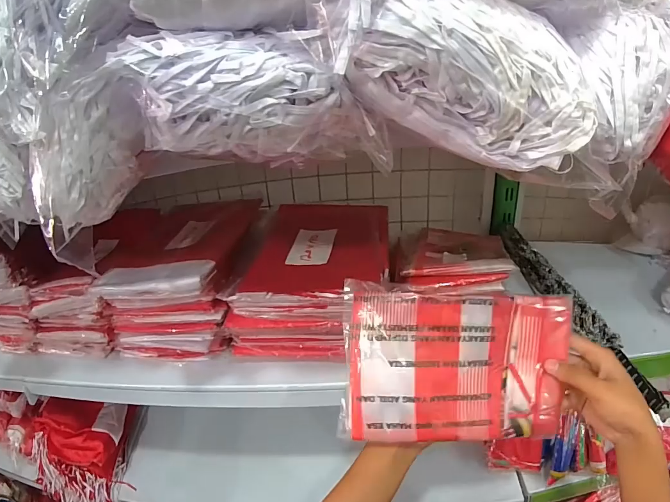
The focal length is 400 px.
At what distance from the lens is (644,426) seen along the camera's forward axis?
0.237 metres

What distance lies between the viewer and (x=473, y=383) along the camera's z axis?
32.4cm

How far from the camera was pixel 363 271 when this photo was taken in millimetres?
474

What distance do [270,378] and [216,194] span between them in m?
0.412

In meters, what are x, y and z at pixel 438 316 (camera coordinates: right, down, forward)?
(0.090, 0.057, 0.332)

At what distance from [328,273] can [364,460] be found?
8.61 inches

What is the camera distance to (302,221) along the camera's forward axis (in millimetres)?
606

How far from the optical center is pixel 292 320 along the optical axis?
447 millimetres

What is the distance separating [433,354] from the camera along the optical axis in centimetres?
33.0

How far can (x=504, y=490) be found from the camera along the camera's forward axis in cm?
57.5

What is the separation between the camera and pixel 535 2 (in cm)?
17.2

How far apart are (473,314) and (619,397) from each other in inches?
6.14

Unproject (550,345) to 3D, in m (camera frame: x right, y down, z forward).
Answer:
(0.196, 0.086, 0.316)

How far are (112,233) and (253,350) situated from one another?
16.11 inches

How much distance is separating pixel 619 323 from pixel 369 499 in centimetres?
43.0

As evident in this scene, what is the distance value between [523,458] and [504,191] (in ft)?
1.630

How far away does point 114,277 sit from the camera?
47.5 cm

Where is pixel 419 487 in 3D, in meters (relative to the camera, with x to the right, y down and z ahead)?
(0.136, 0.438, 0.627)
